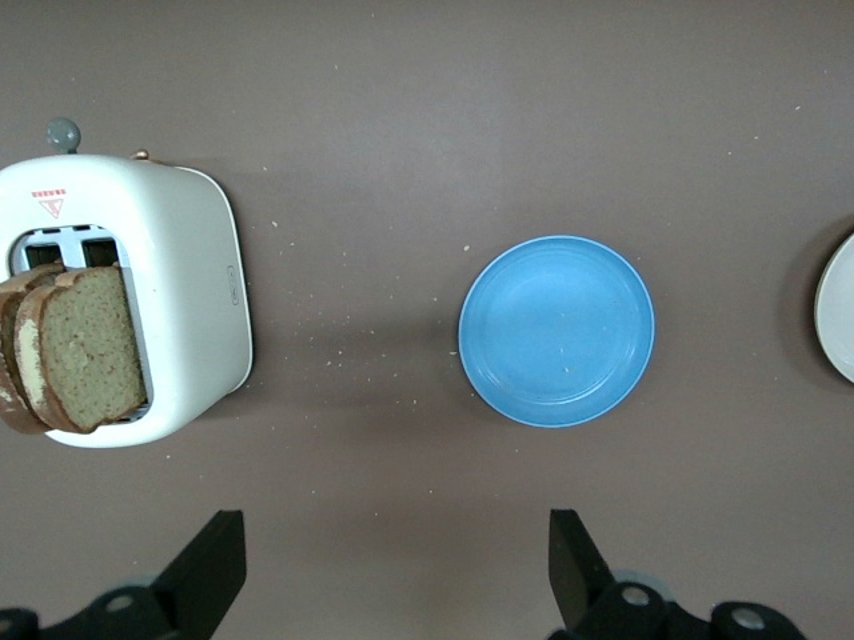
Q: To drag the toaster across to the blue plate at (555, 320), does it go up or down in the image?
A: down
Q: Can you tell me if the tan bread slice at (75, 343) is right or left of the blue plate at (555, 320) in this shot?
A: left
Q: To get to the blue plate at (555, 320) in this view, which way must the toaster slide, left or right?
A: right
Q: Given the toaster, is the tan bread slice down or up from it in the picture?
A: down
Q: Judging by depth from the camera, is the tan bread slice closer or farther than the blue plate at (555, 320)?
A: closer
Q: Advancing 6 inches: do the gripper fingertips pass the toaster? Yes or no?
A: no
